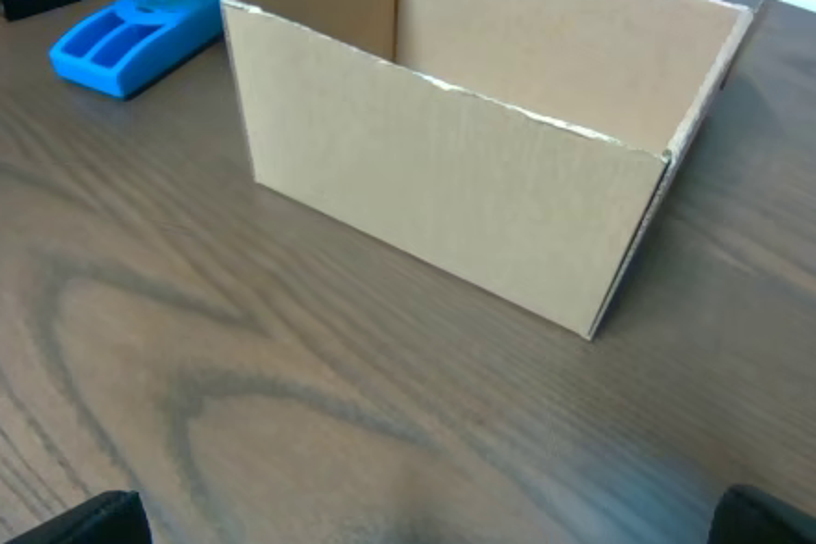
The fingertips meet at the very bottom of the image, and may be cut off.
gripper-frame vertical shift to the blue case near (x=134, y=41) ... 7 cm up
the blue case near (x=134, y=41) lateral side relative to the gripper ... left
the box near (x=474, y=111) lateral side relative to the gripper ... right
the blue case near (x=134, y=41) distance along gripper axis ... 32 cm
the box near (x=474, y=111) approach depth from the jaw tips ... 15 cm
